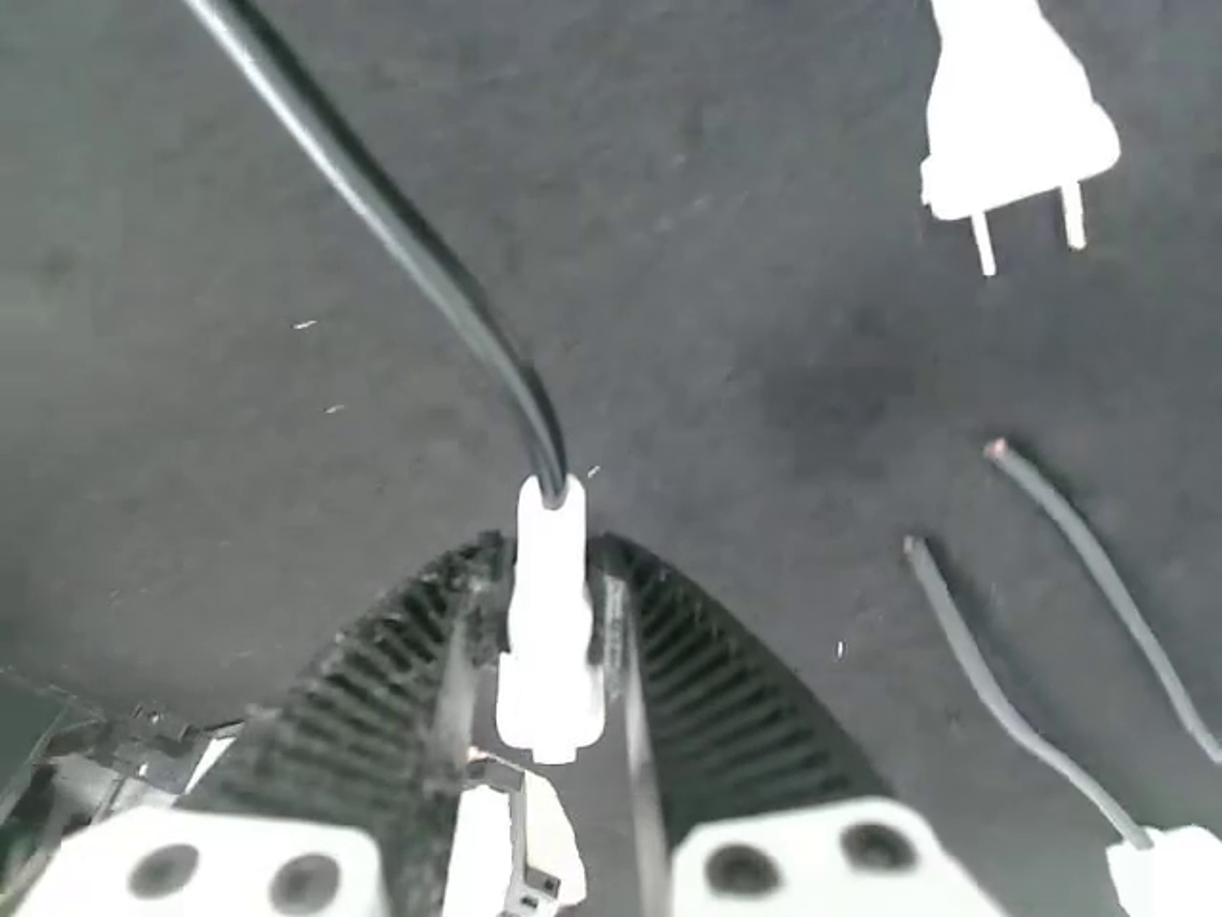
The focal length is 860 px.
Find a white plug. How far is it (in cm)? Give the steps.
Pixel: (545, 652)
Endpoints: (550, 509), (550, 763)
Span in pixels = 763 - 509 = 254 px
Physical span ≈ 3.7 cm
Depth = focal length · physical span / span in pixels = 860 · 3.7 / 254 = 12.5 cm
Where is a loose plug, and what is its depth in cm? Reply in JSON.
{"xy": [1012, 115], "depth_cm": 11.9}
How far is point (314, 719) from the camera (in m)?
0.094
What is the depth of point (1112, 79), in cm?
12.4
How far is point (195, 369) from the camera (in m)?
0.177
